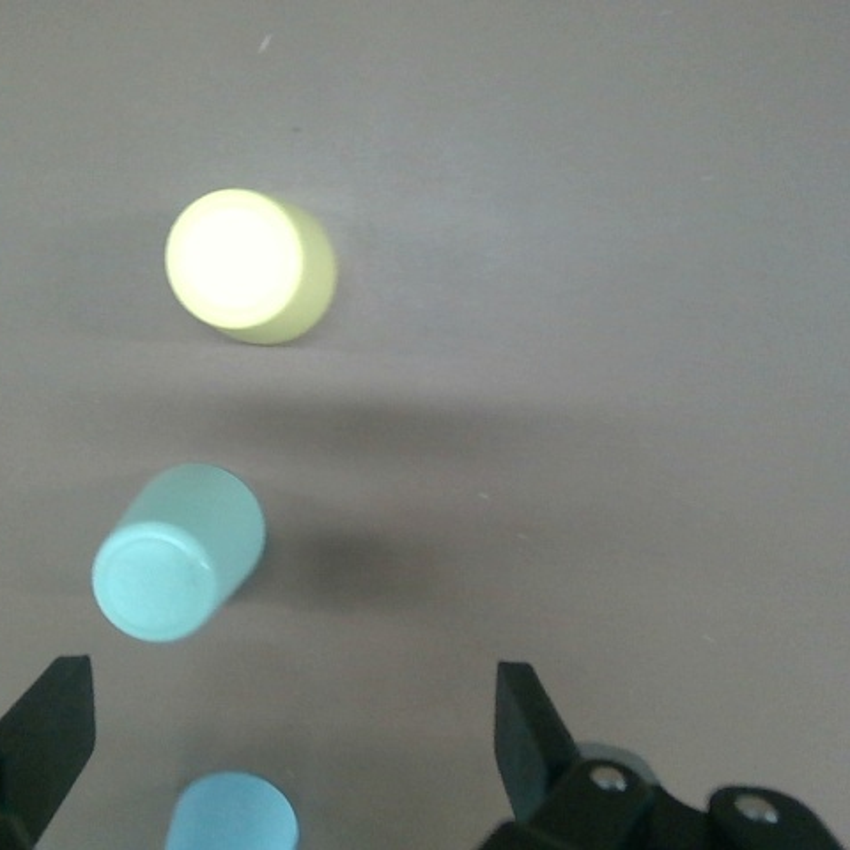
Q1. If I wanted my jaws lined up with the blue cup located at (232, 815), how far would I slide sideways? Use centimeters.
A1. 5.0 cm left.

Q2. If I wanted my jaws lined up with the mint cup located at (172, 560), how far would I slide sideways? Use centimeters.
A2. 6.3 cm left.

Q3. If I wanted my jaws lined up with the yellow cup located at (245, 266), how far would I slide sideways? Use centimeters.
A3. 2.9 cm left.

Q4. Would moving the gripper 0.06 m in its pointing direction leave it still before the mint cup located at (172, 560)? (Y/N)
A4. Y.

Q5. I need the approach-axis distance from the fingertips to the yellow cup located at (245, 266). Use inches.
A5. About 5.0 in.

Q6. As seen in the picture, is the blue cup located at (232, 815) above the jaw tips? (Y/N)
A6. N.

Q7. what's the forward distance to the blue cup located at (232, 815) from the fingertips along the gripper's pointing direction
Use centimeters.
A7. About 19.2 cm.

